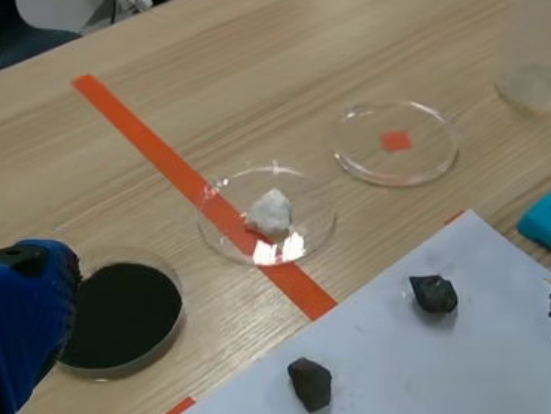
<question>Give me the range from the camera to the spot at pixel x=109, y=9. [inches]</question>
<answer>Estimated at 78.5in.</answer>
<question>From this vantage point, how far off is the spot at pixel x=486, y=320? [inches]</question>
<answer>Roughly 13.1in from the viewpoint.</answer>
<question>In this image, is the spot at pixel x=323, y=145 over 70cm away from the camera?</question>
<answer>No.</answer>
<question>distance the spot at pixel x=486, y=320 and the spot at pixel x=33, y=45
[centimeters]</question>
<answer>Best guess: 102.1cm.</answer>
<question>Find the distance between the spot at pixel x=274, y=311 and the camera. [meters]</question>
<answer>0.340m from the camera.</answer>
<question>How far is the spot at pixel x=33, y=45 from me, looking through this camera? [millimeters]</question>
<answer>That's 1098mm.</answer>
